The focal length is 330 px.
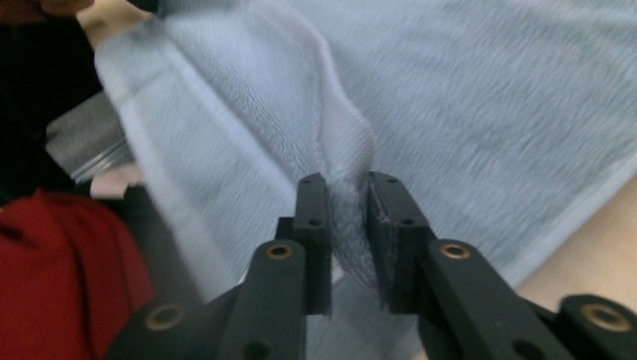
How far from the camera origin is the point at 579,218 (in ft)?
0.398

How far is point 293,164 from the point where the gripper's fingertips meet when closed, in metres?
0.067

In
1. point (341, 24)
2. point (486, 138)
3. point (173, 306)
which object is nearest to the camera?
point (173, 306)

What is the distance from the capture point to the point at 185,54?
0.825 feet

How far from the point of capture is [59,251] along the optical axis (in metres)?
0.217

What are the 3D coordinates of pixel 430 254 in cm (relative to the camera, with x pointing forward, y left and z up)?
(6.7, -2.3, -1.5)

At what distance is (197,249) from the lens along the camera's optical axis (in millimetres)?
176

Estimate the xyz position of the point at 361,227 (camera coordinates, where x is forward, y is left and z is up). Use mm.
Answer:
(97, -13, -14)

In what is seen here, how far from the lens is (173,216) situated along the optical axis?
190 millimetres

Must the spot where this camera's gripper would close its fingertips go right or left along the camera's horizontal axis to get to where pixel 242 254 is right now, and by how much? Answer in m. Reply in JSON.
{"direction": "left", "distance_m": 0.047}

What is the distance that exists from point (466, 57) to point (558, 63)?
4.5cm

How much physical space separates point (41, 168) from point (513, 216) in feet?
1.515

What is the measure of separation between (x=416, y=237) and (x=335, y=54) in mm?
173

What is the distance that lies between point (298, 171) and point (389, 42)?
10.8 cm

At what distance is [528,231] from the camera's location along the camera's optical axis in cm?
12.5

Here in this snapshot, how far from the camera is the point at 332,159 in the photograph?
119mm

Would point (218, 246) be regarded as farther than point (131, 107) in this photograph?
No

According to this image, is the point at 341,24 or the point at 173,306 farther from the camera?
the point at 341,24

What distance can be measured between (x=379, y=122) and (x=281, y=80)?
0.236 ft

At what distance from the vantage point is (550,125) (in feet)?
0.500

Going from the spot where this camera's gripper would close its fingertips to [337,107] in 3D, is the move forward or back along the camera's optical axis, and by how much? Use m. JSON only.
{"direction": "forward", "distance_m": 0.029}

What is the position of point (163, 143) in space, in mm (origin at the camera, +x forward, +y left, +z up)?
(218, 104, 24)

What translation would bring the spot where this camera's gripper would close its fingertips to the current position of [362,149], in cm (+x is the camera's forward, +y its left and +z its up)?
(0.2, -0.7, 1.7)

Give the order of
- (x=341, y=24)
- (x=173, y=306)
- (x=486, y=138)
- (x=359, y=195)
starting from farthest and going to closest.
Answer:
1. (x=341, y=24)
2. (x=486, y=138)
3. (x=359, y=195)
4. (x=173, y=306)

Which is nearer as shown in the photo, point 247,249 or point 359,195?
point 359,195

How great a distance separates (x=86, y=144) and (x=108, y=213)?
1.355 meters

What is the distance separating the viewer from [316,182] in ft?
0.326
